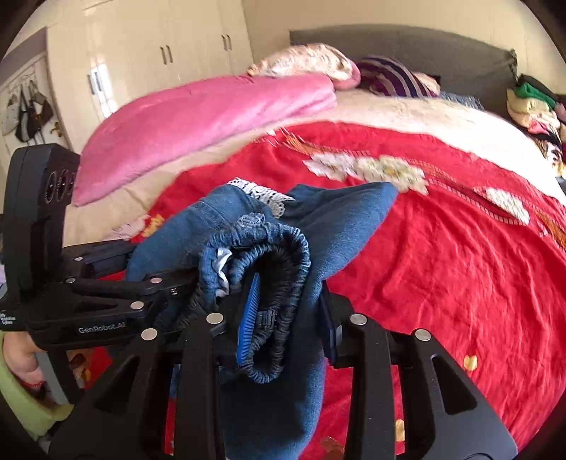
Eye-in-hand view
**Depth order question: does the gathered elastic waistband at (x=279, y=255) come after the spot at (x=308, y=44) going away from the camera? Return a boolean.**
false

